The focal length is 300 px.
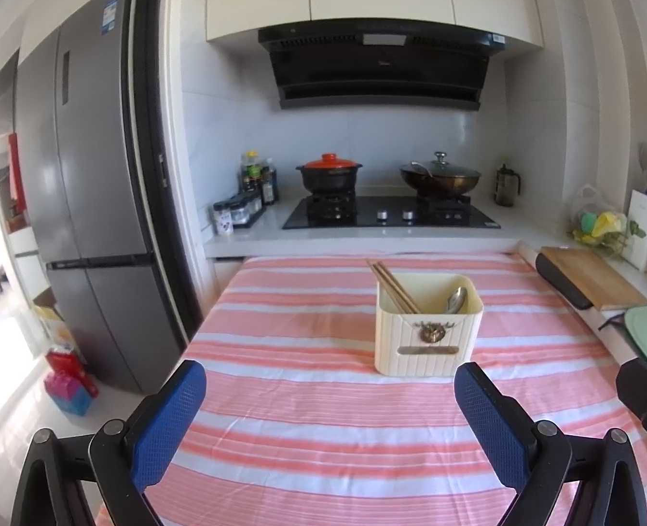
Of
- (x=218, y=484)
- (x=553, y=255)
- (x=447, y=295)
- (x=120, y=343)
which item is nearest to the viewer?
(x=218, y=484)

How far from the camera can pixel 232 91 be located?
1.09m

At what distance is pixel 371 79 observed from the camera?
1.04 meters

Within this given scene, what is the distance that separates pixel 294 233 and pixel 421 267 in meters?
0.40

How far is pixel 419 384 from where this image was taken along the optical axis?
426 mm

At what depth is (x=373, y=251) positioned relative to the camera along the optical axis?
34.32 inches

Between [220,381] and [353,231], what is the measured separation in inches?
24.14

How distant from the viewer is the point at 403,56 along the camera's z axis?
37.02 inches

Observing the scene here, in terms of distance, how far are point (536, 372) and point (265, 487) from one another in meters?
0.47

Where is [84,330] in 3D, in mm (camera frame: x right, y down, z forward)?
(-1217, 321, 1120)

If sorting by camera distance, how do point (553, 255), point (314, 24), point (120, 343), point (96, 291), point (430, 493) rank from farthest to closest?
1. point (120, 343)
2. point (96, 291)
3. point (314, 24)
4. point (553, 255)
5. point (430, 493)

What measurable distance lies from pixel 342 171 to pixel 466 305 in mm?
719

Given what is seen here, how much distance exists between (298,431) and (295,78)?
120.6 centimetres

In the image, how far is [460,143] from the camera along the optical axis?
1.23 metres

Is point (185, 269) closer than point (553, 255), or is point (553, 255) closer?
point (553, 255)

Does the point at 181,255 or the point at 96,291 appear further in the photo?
the point at 96,291

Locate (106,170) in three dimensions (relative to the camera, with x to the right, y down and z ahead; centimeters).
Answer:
(-72.4, -32.0, 77.0)

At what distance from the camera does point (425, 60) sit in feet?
3.08

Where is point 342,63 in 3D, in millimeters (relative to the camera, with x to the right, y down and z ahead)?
(72, -794, 992)

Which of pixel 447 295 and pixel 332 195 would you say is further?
pixel 332 195

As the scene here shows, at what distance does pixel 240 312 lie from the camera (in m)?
0.64

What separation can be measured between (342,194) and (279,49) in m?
0.64

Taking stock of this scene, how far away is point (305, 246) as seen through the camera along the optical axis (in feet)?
2.91
